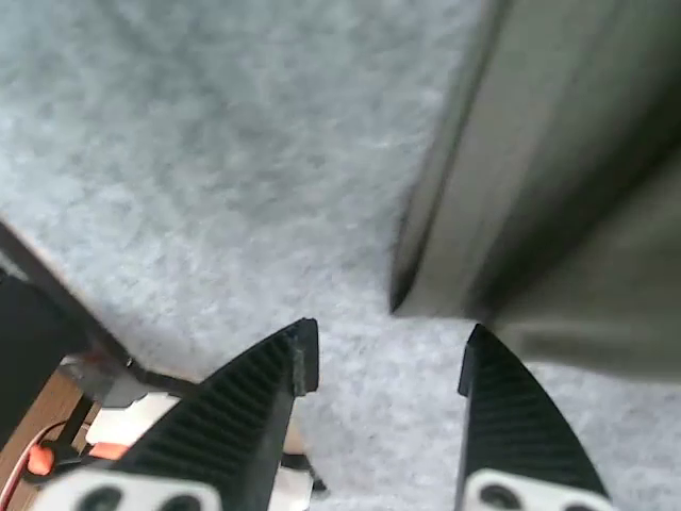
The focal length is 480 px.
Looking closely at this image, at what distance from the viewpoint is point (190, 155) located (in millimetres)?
119

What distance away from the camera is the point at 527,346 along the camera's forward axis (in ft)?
0.50

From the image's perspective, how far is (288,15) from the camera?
9.3cm

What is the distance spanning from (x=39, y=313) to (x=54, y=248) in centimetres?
3.1

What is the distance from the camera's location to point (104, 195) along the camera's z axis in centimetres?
13.2

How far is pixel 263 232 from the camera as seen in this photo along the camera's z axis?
13.4 centimetres

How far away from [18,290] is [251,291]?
8.0 centimetres

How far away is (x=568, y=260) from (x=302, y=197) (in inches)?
2.81

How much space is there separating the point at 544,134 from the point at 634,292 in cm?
5.8

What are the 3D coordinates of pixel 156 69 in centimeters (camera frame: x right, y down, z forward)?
(-4.2, -4.0, 10.4)

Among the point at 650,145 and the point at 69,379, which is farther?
the point at 69,379

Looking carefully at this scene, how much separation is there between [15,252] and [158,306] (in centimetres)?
4.6

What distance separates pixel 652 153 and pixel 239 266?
110 millimetres

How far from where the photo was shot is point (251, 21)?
0.09 metres

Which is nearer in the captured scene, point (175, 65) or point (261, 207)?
point (175, 65)

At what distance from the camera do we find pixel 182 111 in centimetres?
11.0

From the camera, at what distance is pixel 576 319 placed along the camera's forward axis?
14.0 centimetres

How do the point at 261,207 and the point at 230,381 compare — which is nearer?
the point at 230,381

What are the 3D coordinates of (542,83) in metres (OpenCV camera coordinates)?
(0.038, -0.034, 0.095)

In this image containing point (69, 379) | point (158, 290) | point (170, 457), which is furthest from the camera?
point (69, 379)

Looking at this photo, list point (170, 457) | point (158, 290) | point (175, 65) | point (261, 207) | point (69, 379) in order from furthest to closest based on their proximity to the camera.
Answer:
point (69, 379)
point (158, 290)
point (261, 207)
point (175, 65)
point (170, 457)

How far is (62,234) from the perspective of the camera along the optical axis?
0.479ft

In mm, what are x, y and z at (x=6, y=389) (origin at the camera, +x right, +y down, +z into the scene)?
(-113, 44, 158)
